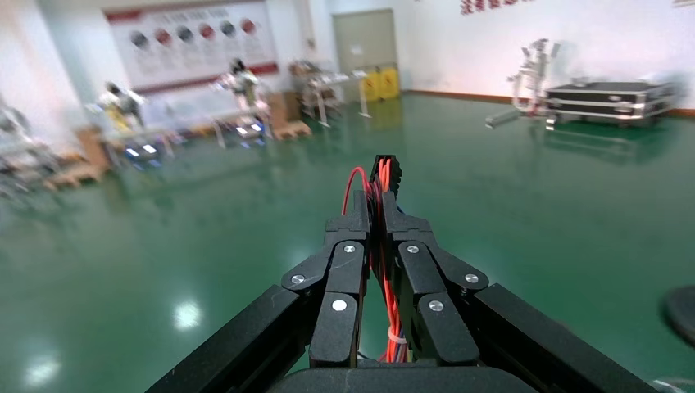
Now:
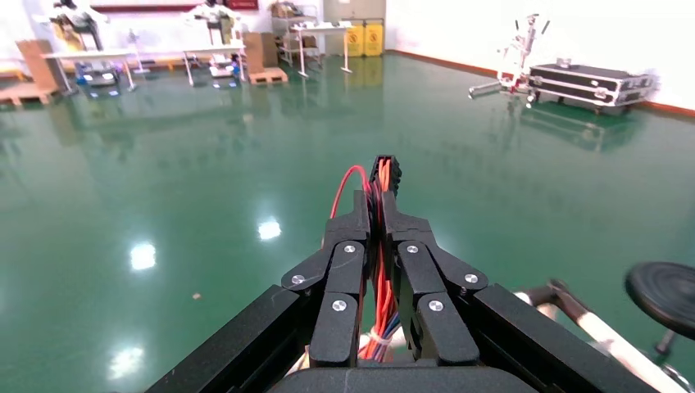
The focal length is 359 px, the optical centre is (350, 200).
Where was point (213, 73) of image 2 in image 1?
[242, 134]
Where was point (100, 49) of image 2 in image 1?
[142, 126]
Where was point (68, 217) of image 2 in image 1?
[119, 283]
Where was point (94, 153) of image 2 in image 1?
[140, 220]
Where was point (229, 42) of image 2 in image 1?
[253, 104]
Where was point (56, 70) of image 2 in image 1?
[107, 152]
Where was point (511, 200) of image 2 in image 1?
[541, 226]
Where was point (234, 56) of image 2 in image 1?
[260, 116]
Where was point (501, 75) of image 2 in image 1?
[518, 101]
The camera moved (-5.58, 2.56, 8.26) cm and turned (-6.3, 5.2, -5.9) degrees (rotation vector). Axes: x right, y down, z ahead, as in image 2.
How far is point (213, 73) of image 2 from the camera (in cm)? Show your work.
Same point in image 1: (242, 134)
Lens distortion: small
With the camera's turn undone = (242, 134) rotated by (6.3, -5.2, 5.9) degrees = (212, 76)
Disparity in y = 76 - 73 = 3 px, too small to triangulate
Estimated depth ≈ 742.0 cm
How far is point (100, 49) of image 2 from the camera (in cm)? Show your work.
Same point in image 1: (142, 126)
Lens distortion: small
With the camera's turn undone = (142, 126) rotated by (6.3, -5.2, 5.9) degrees = (100, 53)
Disparity in y = 53 - 49 = 4 px, too small to triangulate
Estimated depth ≈ 642.1 cm
